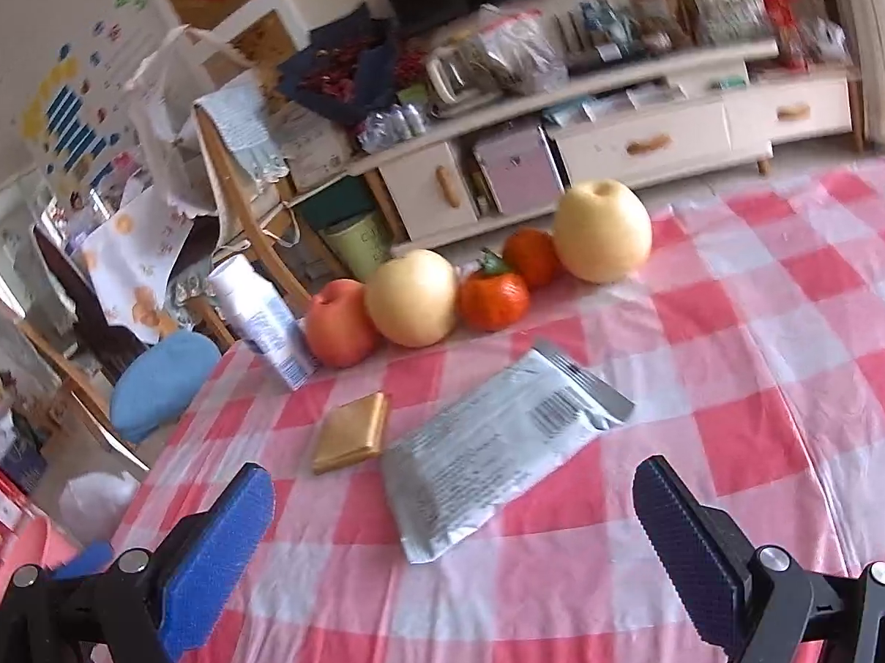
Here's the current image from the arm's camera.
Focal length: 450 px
(1) If the arm is centered on the small gold packet at (351, 434) and needs to be centered on the grey foil packet at (496, 447), does it move left or right in the camera view?
Solution: Right
(2) Seen from the camera, does reaching the small gold packet at (351, 434) from its right put the hand between the grey foil packet at (496, 447) and the small gold packet at (351, 434)?
Solution: Yes
